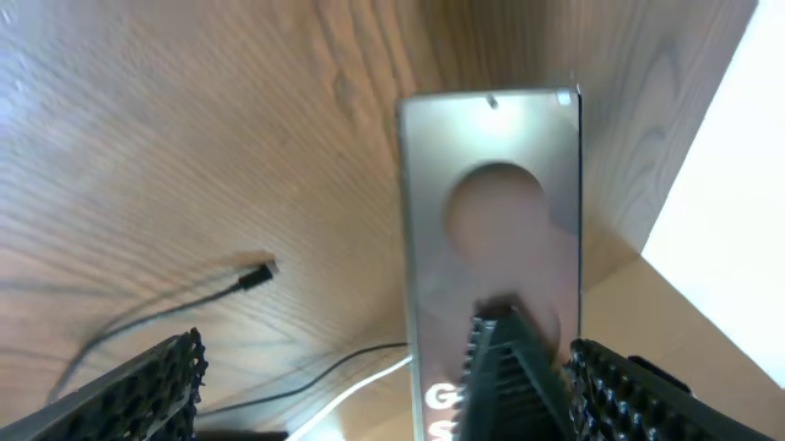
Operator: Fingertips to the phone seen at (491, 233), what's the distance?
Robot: 8.0 centimetres
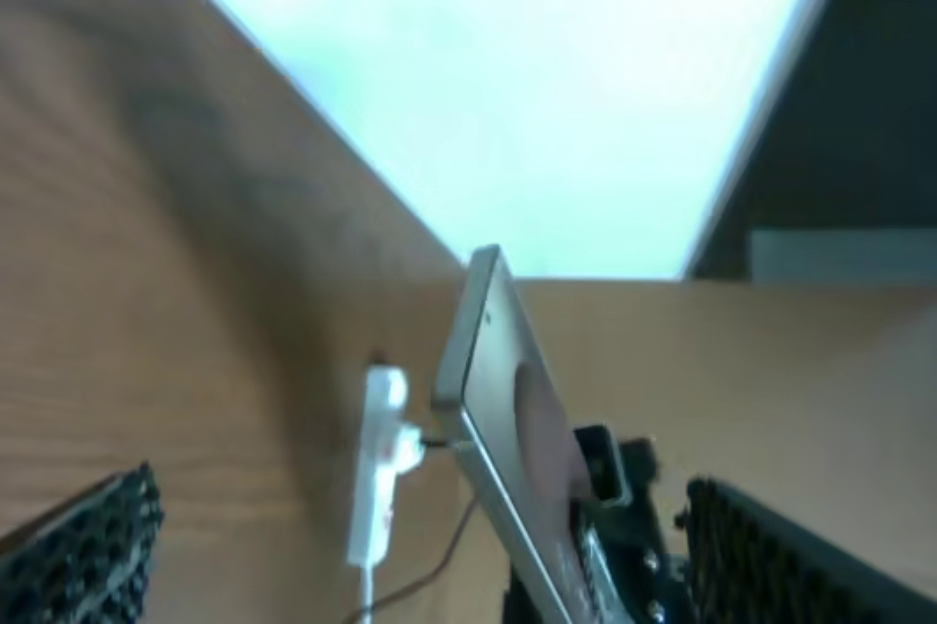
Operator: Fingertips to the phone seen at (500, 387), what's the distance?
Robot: 6.6 centimetres
